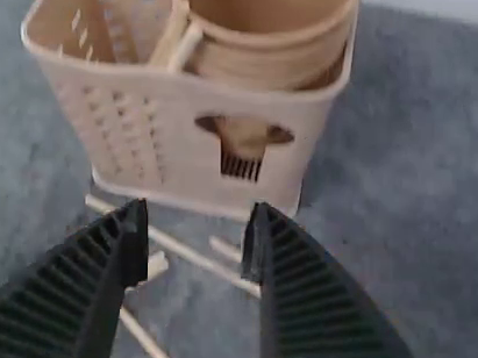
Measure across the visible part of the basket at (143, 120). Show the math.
Actual span ≈ 15.1 cm
Opposite edges: (23, 41), (317, 138)
Span in pixels = √((317 − 23)² + (138 − 41)²) = 310 px
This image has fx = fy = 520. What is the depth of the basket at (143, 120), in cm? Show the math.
Distance = focal length × actual span ÷ span in pixels = 520 × 15.1 ÷ 310 = 25.3 cm
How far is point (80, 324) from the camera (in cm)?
9.0
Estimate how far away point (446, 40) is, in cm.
42.3
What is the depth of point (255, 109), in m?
0.239
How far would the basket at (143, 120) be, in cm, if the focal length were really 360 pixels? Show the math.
Distance = focal length × actual span ÷ span in pixels = 360 × 15.1 ÷ 310 = 17.5 cm
